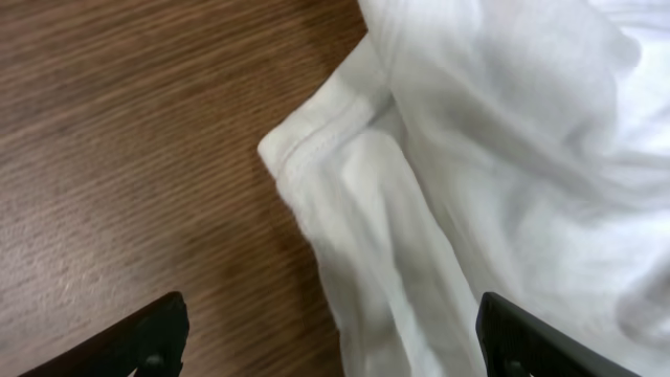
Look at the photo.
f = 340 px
Compute the lateral displacement of the white fabric near <468, 162> from the center of the fingertips.
1: 5.3 centimeters right
2: 5.3 centimeters left
1
Does the TCP fall short of the white fabric near <468, 162> after 7.3 centimeters along its heading?
1: Yes
2: No
2
In the gripper's own coordinates, how far up or down is the white fabric near <468, 162> from its approach axis?
1: 2.3 centimeters up
2: 2.3 centimeters down
1
